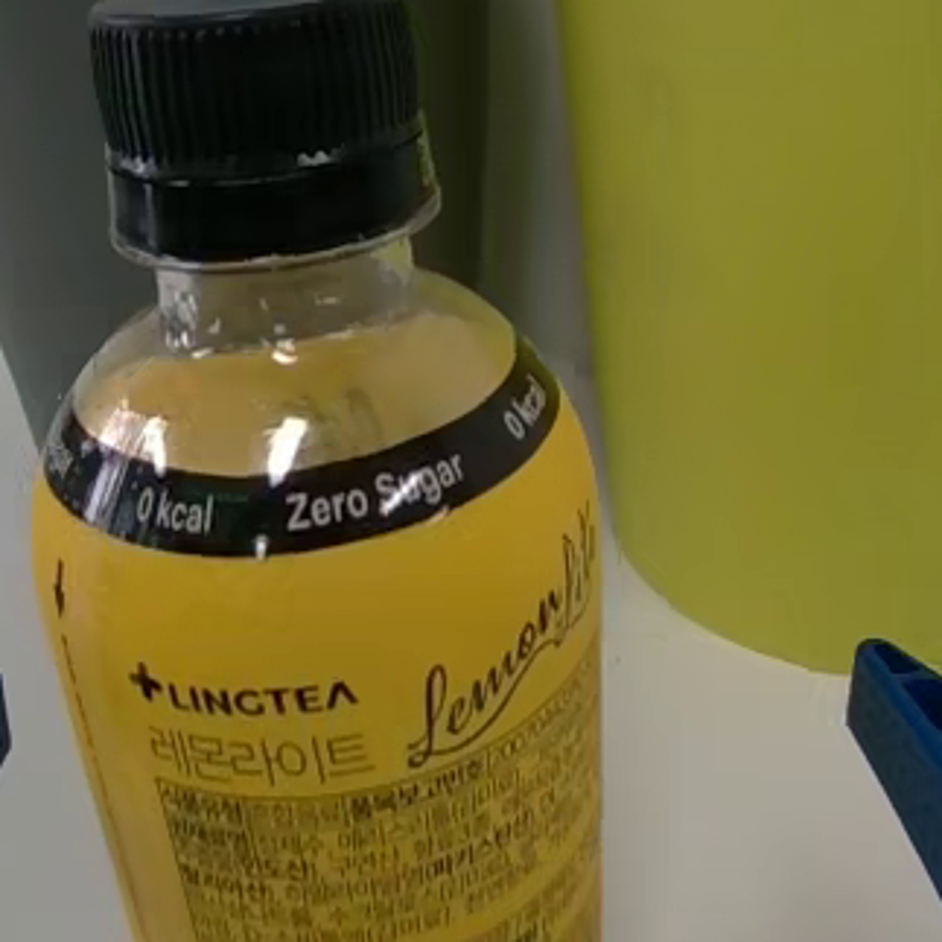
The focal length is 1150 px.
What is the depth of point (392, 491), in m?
0.103
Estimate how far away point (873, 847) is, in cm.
25.9
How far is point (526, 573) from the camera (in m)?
0.108
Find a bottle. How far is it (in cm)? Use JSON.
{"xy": [333, 678], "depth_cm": 10.2}
